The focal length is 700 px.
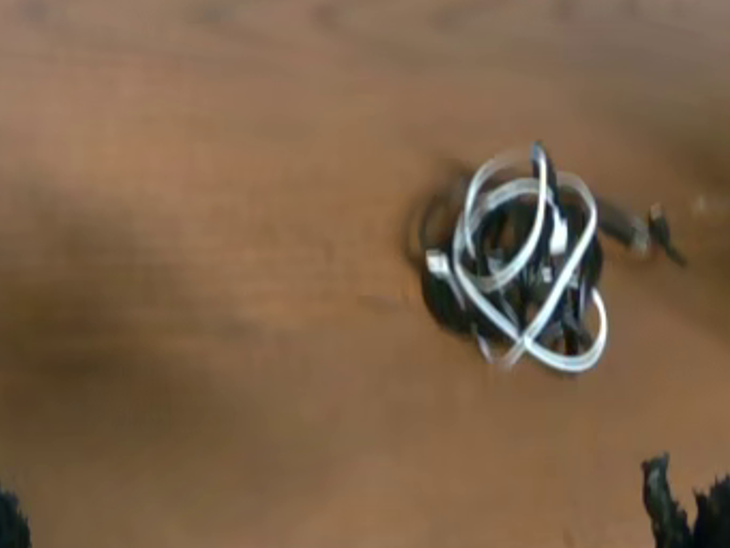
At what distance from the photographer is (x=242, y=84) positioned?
46.4cm

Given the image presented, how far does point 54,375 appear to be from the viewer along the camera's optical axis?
33.1cm

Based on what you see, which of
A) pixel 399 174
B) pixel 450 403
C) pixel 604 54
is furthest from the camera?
pixel 604 54

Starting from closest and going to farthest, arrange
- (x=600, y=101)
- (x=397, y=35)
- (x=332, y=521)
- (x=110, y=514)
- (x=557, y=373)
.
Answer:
(x=110, y=514)
(x=332, y=521)
(x=557, y=373)
(x=397, y=35)
(x=600, y=101)

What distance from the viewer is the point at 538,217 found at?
1.221 ft

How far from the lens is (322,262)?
0.411m

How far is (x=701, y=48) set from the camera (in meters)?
0.679

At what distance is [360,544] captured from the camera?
33.6 centimetres

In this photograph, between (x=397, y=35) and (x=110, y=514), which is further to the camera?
(x=397, y=35)

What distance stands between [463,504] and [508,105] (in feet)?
1.025

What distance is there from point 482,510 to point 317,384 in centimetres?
10.9

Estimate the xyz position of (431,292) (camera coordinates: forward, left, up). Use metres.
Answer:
(0.413, -0.039, -0.011)

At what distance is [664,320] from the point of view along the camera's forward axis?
1.554 ft

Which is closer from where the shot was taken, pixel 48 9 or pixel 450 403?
pixel 450 403

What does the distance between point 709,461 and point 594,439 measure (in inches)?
3.20

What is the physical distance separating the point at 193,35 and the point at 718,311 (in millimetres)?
416

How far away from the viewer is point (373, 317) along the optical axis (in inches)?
15.85

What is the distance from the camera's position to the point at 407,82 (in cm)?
51.7

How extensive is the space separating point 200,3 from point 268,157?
0.467 ft

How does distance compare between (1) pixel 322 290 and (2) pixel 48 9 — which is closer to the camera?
(1) pixel 322 290

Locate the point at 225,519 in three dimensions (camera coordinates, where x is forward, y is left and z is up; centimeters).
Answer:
(32.2, 6.5, -11.4)

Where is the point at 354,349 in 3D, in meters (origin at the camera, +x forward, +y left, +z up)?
(0.389, 0.006, -0.042)
